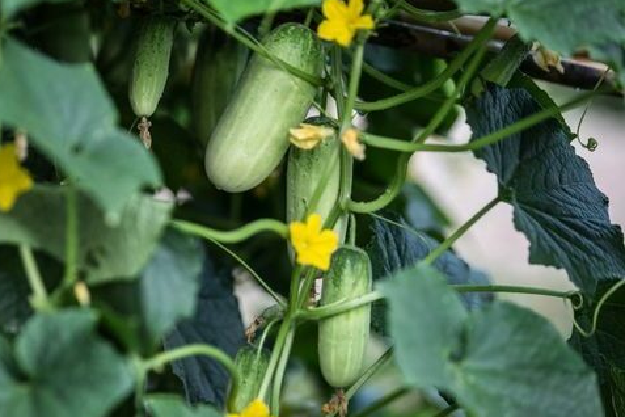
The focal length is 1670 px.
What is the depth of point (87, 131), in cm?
99.8
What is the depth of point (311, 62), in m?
1.297
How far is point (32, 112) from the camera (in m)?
0.982
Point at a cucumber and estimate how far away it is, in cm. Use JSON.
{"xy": [264, 112], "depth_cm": 127.0}
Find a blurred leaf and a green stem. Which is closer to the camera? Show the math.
Blurred leaf: at (62, 123), depth ≈ 99.0 cm
Green stem: at (235, 232), depth ≈ 112.5 cm
Compare the depths: 99.0 < 112.5
Closer: blurred leaf
